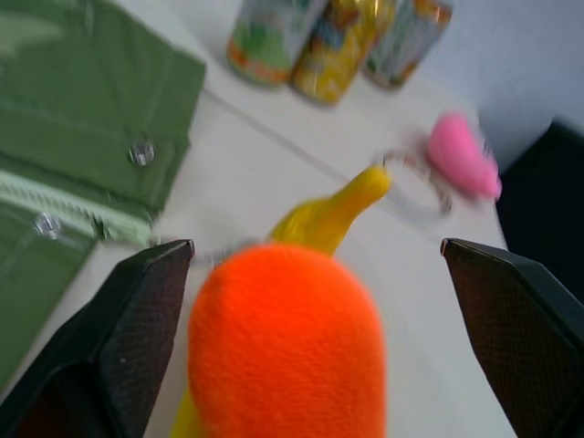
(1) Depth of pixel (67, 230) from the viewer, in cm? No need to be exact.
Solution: approx. 17cm
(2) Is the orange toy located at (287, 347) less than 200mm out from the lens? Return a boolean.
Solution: true
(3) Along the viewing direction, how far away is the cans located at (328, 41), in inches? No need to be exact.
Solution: approx. 12in
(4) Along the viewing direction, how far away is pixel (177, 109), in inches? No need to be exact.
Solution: approx. 10in
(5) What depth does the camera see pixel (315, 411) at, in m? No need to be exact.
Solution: approx. 0.09m
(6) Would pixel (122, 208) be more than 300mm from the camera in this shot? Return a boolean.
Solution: false
